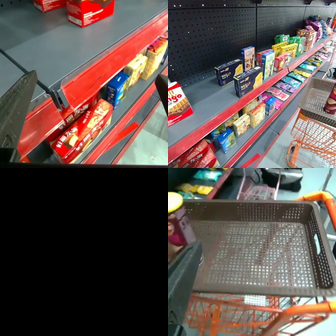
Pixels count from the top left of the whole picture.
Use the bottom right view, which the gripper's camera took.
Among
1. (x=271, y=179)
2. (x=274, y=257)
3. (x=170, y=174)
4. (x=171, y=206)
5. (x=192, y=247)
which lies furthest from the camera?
(x=271, y=179)

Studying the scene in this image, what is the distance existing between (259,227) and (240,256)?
0.14 metres

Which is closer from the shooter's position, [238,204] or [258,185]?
[238,204]

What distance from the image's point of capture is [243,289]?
14.41 inches

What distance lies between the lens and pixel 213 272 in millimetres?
475

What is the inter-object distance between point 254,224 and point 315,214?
205mm

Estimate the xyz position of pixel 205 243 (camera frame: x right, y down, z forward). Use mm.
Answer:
(-148, -28, 547)

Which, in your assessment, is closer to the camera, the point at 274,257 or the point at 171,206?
the point at 171,206

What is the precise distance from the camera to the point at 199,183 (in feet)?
4.11

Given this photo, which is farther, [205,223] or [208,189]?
[208,189]

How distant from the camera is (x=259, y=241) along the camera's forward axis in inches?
21.70

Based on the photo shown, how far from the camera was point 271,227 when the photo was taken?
0.60 m

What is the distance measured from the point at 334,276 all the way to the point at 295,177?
175.8 centimetres

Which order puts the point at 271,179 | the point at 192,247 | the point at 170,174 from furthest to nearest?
the point at 271,179
the point at 170,174
the point at 192,247

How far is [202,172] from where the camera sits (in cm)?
132.3

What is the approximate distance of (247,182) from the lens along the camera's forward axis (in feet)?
6.12

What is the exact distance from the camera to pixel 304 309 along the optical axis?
0.34 m

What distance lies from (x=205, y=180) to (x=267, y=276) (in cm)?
108.5

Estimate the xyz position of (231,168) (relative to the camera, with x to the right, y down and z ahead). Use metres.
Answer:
(-0.172, -0.701, 1.430)

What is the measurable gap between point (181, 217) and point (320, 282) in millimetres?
363

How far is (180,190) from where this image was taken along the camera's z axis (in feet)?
3.85

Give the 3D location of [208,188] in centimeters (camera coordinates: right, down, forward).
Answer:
(-31.0, -44.6, 120.9)
